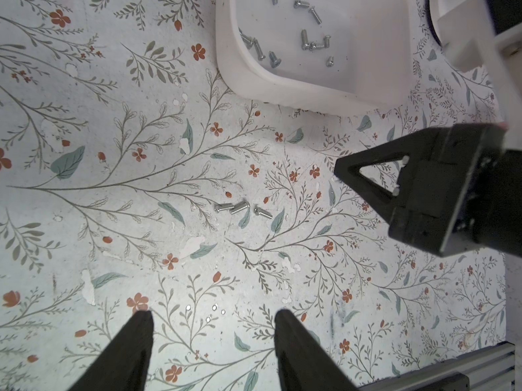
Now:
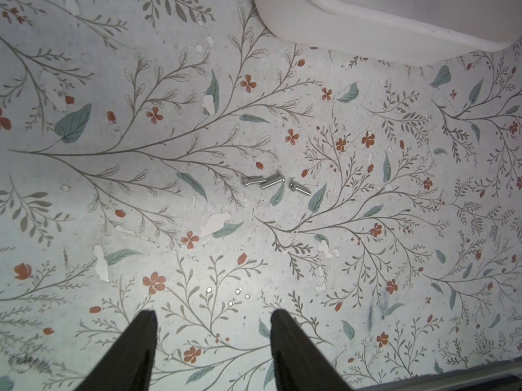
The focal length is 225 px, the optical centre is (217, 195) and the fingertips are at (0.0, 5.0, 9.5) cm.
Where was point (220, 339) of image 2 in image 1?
[199, 356]
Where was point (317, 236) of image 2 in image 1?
[280, 253]
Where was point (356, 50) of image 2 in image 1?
[297, 105]
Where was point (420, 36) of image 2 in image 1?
[338, 99]
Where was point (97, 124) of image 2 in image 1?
[89, 162]
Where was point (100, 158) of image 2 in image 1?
[91, 192]
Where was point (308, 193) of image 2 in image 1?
[270, 216]
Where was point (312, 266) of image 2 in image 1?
[278, 281]
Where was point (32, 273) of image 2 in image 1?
[20, 300]
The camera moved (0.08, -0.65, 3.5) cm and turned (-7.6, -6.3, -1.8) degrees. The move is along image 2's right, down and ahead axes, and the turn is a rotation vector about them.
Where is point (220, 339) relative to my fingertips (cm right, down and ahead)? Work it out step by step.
Same point in image 1: (199, 356)
Lens distortion: small
Corrected for the turn = (199, 356) rotated by (7.6, 6.3, 1.8) degrees = (220, 314)
Disparity in y = 314 - 339 = -25 px
Pixels from centre = 314 - 195 = 119 px
Depth = (focal length × move down - pixels from centre × move ahead) / disparity = (225 × (-0.65) - 119 × 3.5) / (-25) = (-146.25 - 416.5) / (-25) = -562.75 / (-25) = 22.5 cm
Right of the camera ≈ 0.3 cm
Down from the camera ≈ 13.6 cm
Offset = (right, down, depth) - fingertips = (0.3, 13.6, 22.5) - (0.0, 5.0, 9.5) = (0.3, 8.6, 13.0) cm
If I closed now, would that point be between the fingertips? no
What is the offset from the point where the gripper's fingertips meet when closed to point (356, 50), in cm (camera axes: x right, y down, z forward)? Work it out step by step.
Same point in image 1: (297, 105)
Lens distortion: small, but non-square pixels can throw off triangulation
Estimated depth ≈ 20.0 cm
Right of the camera ≈ 12.5 cm
Down from the camera ≈ -12.2 cm
Offset = (right, down, depth) - fingertips = (12.5, -12.2, 20.0) - (0.0, 5.0, 9.5) = (12.5, -17.2, 10.5) cm
If I closed now, would that point be between the fingertips? no
